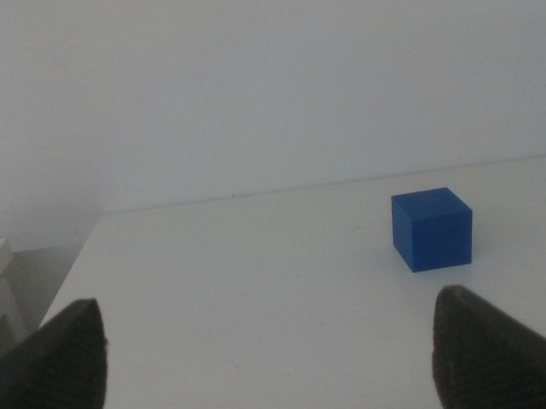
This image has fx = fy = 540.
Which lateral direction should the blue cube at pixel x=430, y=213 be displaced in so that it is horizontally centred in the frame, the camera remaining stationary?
left

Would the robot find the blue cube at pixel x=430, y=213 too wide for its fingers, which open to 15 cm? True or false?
false

